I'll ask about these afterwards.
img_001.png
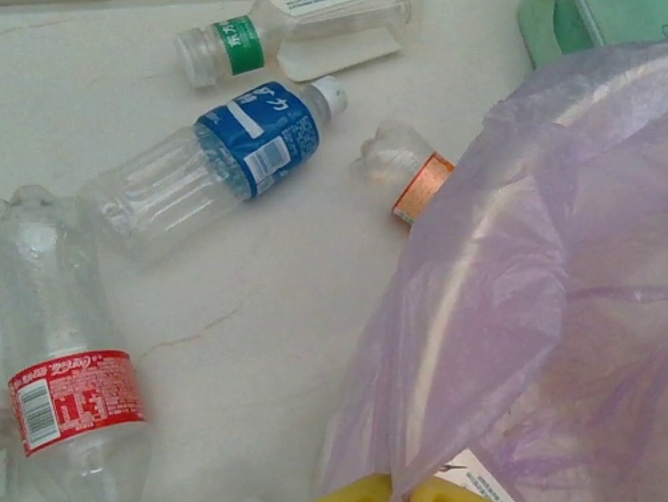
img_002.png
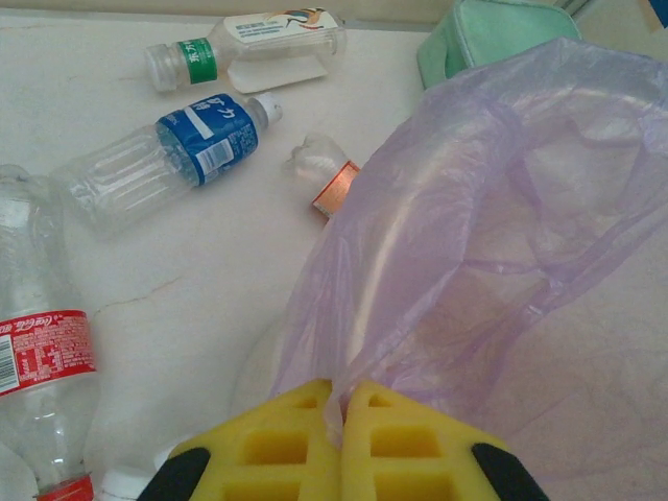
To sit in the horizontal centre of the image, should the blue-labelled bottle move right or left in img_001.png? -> right
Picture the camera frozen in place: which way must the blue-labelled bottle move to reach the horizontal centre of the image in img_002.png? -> right
